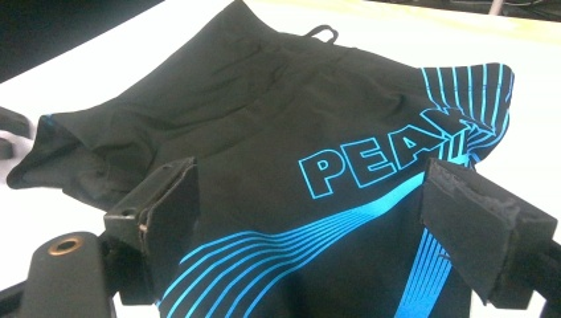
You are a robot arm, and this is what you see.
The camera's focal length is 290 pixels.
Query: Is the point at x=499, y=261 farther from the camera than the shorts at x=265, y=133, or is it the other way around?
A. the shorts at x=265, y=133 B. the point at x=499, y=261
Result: A.
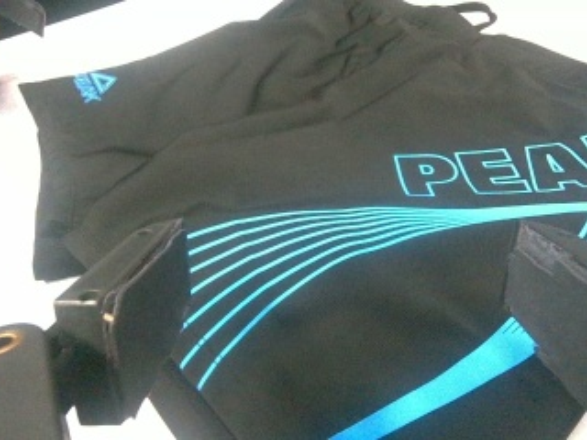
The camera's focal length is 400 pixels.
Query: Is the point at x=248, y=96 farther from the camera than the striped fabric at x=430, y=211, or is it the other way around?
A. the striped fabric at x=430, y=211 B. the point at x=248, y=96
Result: B.
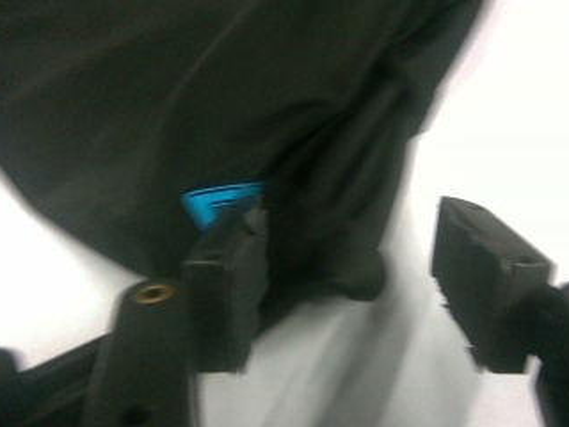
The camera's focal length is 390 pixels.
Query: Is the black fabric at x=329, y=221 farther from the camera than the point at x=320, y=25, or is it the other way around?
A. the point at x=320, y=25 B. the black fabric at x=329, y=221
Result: A.
